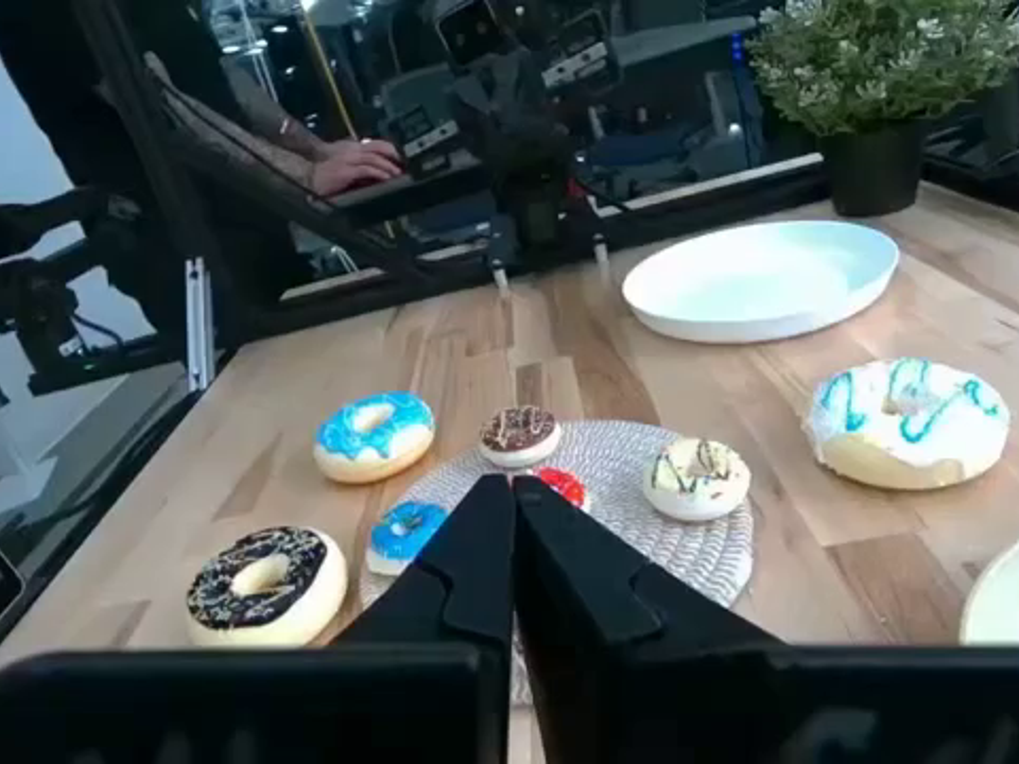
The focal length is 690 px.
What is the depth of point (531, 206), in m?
0.706
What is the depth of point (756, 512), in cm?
32.1
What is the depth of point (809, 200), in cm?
69.2
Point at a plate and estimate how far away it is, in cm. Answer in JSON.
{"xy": [763, 283], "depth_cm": 53.4}
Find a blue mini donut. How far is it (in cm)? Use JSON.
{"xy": [404, 531], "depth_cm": 34.7}
